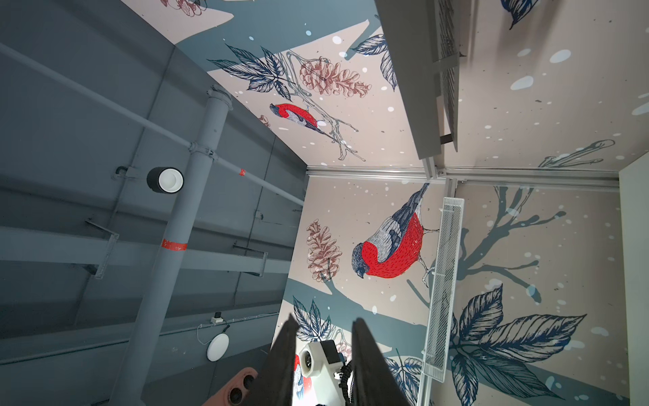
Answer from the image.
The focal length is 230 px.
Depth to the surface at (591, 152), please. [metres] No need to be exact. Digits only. 0.52
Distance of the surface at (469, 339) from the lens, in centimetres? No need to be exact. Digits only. 64
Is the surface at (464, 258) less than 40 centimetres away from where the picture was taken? no
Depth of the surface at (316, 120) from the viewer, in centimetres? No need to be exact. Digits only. 71
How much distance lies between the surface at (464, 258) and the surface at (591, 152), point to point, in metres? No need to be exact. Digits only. 0.37
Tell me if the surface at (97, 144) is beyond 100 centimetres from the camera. yes
